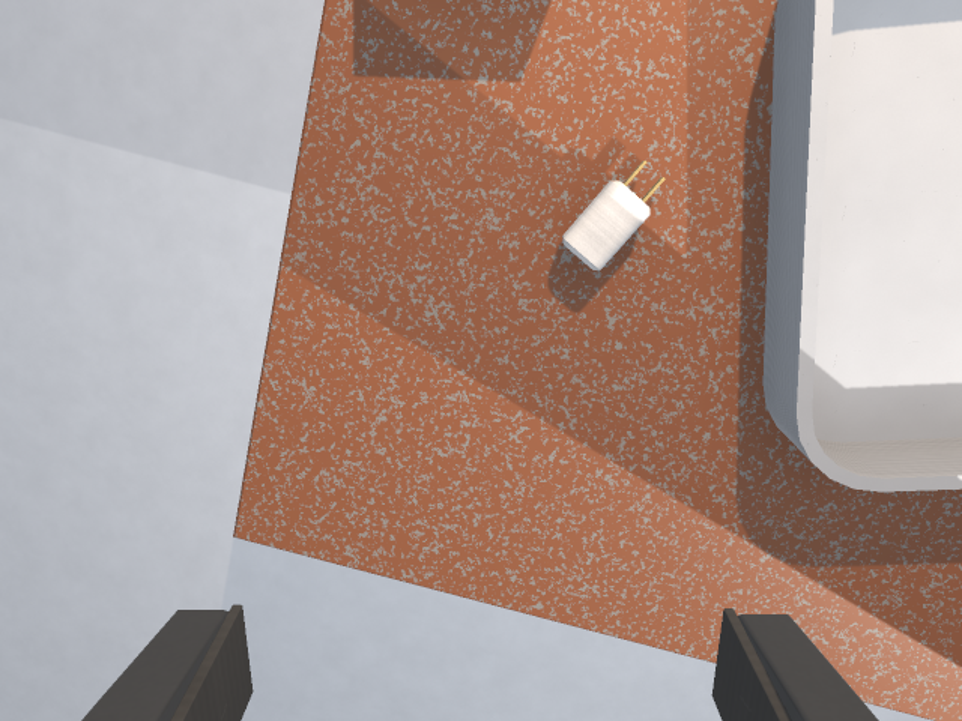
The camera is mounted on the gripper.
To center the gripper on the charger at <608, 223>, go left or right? Right
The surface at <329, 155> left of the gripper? Yes
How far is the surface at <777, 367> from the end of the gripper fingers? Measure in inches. 12.4 in
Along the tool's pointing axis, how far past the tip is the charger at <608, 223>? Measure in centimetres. 27.6 cm
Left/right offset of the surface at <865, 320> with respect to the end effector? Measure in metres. Right: 0.207 m
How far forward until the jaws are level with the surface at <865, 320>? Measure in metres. 0.286 m
